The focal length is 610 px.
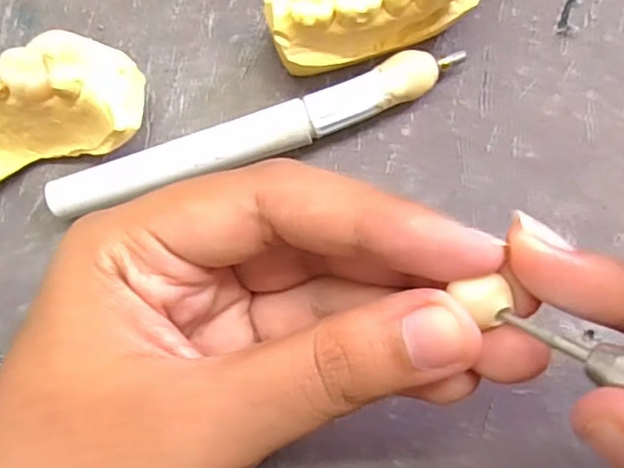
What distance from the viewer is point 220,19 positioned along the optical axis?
168mm

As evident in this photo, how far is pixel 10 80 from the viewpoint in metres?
0.14

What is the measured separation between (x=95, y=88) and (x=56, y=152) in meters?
0.03

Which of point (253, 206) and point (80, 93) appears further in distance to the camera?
point (80, 93)

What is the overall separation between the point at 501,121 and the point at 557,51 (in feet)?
0.07

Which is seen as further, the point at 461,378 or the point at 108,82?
the point at 108,82

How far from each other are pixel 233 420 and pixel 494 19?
0.12 metres

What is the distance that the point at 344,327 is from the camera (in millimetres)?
108

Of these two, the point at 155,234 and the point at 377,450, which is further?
the point at 377,450

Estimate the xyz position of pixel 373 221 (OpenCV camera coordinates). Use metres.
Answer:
(0.011, -0.002, 0.106)

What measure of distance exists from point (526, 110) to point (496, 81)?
0.01 meters

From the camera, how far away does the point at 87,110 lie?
0.15m

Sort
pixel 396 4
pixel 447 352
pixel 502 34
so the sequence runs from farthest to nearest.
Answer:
pixel 502 34, pixel 396 4, pixel 447 352

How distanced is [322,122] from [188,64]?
0.04 metres

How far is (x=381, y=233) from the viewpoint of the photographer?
4.17 inches

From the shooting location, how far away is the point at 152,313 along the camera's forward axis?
11.8 centimetres

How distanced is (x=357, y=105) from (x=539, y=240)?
6.8 centimetres

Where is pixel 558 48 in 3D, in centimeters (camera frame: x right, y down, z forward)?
(6.4, -4.8, 16.2)

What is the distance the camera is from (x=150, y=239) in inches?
4.60

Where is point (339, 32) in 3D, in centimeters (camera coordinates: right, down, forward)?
(0.7, -4.9, 14.8)

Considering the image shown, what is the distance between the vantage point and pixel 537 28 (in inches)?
6.43

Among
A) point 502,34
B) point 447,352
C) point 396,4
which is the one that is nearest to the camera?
point 447,352

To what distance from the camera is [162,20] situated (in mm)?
170
